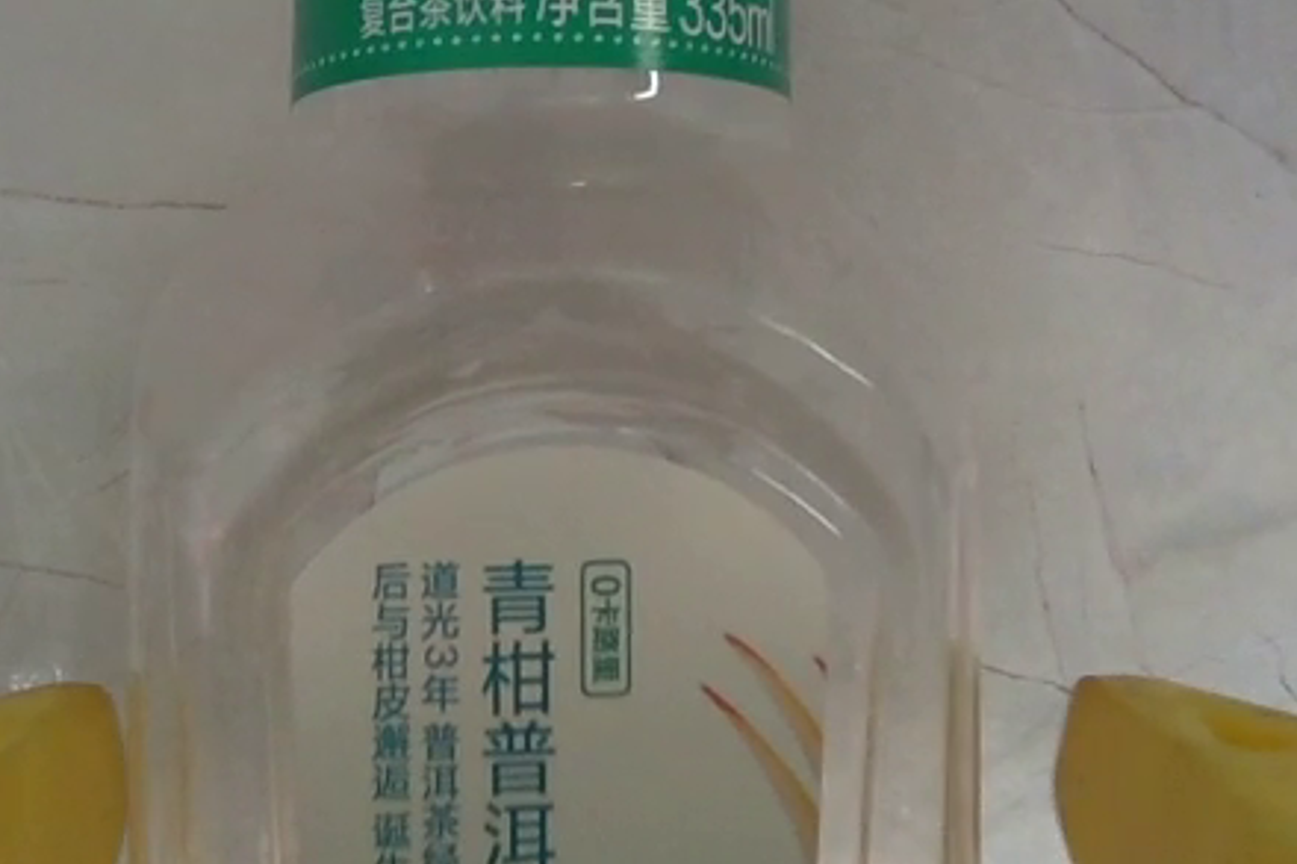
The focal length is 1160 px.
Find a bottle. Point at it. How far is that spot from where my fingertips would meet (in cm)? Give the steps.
Where the fingertips would meet: pixel (588, 745), depth ≈ 9.3 cm
Bottle: pixel (552, 664), depth ≈ 6.5 cm
Ahead = object depth - fingertip depth = 6.5 - 9.3 = -2.8 cm
Right of the fingertips ≈ -0.2 cm
Down from the fingertips ≈ -1.5 cm
Straight-line distance = √(ahead² + right² + down²) = √((-2.8)² + (-0.2)² + (-1.5)²) = 3.2 cm
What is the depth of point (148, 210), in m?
0.12
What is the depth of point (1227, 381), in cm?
13.4
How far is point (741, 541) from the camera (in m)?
0.07
